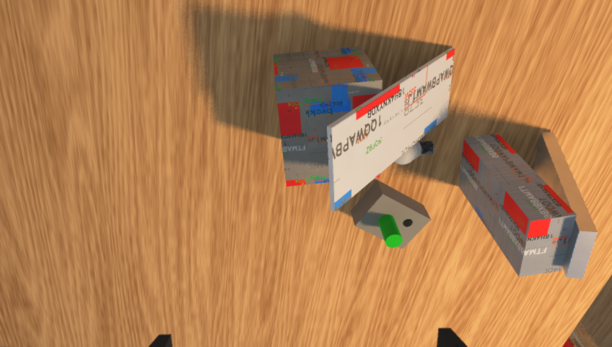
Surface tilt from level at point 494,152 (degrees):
90°
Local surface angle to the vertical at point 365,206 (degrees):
1°
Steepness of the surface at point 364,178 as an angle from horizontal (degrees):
45°
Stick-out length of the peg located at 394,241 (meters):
0.04 meters
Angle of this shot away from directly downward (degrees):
33°
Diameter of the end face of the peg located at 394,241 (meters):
0.02 meters
